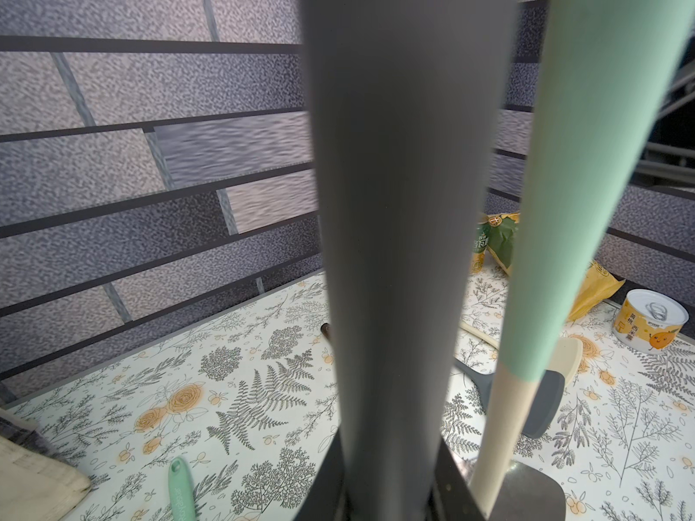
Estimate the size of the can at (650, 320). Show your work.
True span ≈ 9.0 cm
Edges: (636, 349), (663, 295)
Apparent span = sqrt((663 - 636)^2 + (349 - 295)^2) = 60 px
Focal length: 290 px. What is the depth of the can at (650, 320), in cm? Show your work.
Depth = focal length * true span / apparent span = 290 * 9.0 / 60 = 43.5 cm
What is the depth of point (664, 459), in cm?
33.4
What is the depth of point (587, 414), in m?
0.376
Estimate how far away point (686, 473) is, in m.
0.322
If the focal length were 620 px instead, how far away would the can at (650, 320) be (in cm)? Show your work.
Depth = focal length * true span / apparent span = 620 * 9.0 / 60 = 93.0 cm
